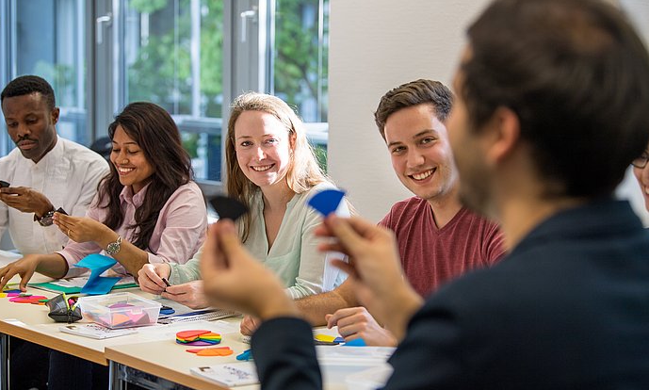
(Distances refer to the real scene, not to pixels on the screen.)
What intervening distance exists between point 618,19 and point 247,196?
7.14 ft

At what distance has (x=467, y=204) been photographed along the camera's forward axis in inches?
38.2

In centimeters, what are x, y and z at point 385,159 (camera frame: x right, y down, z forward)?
(24, -14, 341)

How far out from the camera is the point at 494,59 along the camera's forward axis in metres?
0.88

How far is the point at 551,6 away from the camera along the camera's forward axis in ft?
2.85

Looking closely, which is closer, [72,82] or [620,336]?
[620,336]

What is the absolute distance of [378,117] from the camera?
252cm

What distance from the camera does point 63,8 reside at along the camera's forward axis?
5.80 meters

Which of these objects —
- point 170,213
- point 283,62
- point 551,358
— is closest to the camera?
point 551,358

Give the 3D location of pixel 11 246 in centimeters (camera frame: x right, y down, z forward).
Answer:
(-208, 34, 580)

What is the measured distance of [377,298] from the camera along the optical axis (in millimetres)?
1089

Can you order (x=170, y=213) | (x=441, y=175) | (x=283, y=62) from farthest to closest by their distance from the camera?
(x=283, y=62)
(x=170, y=213)
(x=441, y=175)

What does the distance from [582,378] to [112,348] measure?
5.09ft

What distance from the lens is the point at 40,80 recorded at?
3.97 m

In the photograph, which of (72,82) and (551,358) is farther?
(72,82)

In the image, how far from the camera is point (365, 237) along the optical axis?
44.4 inches

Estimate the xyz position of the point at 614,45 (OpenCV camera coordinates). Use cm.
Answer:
(29, -15, 87)

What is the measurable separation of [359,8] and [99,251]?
4.60 ft

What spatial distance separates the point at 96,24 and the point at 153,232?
108 inches

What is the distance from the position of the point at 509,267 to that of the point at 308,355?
260 millimetres

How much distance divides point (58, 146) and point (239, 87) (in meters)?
1.12

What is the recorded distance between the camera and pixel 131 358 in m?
2.11

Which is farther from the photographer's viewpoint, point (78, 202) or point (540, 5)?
point (78, 202)
